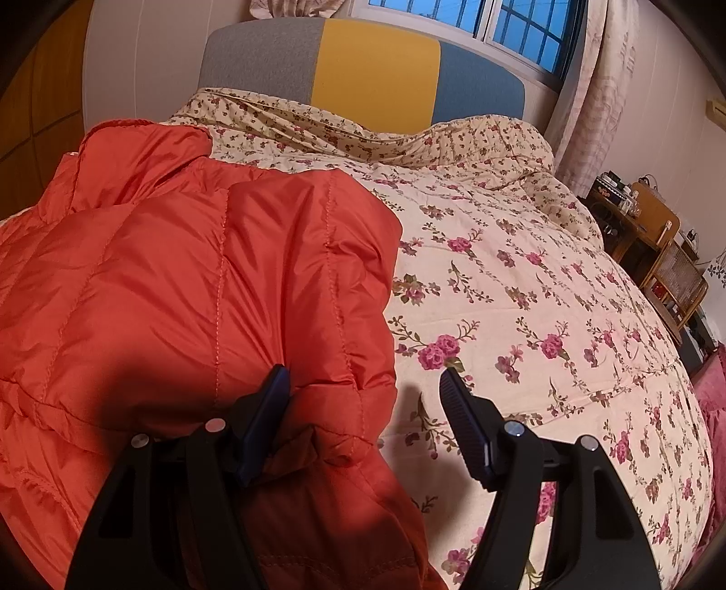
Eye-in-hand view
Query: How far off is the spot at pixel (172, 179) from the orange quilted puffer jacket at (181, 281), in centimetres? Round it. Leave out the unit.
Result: 15
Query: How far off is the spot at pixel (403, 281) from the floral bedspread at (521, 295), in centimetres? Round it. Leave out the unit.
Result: 11
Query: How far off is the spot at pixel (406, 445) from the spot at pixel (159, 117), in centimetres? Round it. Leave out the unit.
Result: 148
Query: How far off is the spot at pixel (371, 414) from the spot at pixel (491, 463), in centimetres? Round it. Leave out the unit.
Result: 5
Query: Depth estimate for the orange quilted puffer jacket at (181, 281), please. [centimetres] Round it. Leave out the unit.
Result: 11
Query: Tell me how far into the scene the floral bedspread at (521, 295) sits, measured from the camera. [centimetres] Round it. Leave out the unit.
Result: 21
